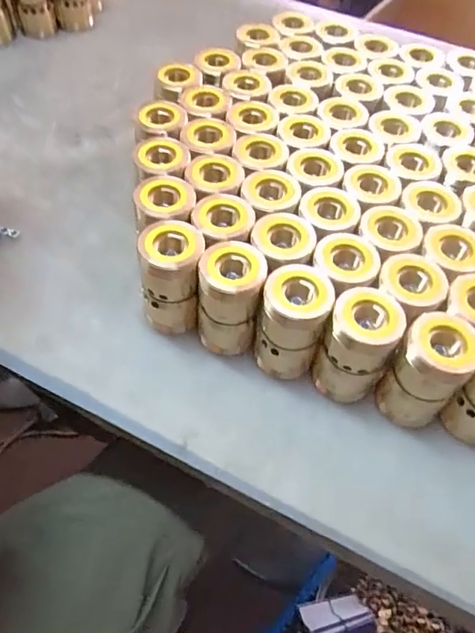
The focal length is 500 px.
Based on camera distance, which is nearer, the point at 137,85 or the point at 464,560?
the point at 464,560

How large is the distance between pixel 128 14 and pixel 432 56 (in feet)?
1.27

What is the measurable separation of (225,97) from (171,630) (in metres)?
0.42

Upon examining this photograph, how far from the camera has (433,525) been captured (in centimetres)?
28.9

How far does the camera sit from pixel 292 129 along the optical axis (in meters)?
0.39

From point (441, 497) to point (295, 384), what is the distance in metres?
0.11

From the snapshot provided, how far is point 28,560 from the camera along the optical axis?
358mm

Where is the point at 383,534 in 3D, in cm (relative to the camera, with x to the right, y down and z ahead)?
(8.3, 12.3, 28.3)

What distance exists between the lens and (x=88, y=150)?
45.9cm

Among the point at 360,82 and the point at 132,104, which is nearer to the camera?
the point at 360,82

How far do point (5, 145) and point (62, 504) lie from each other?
0.32m

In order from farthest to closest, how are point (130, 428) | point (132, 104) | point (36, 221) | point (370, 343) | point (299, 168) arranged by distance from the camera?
1. point (132, 104)
2. point (36, 221)
3. point (299, 168)
4. point (130, 428)
5. point (370, 343)

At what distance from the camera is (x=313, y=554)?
944 mm

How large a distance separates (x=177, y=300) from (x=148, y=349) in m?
0.05

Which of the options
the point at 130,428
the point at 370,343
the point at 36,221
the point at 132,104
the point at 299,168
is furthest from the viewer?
the point at 132,104

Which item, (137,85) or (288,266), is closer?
(288,266)

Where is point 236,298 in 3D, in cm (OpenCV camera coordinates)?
(-0.1, -1.0, 29.2)

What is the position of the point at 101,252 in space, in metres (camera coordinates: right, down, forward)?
(-0.107, -0.050, 0.393)

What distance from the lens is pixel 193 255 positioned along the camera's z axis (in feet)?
0.99

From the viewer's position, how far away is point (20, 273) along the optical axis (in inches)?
14.95

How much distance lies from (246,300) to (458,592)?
0.20 metres

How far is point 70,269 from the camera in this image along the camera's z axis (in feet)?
1.25

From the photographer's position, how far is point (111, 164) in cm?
44.6
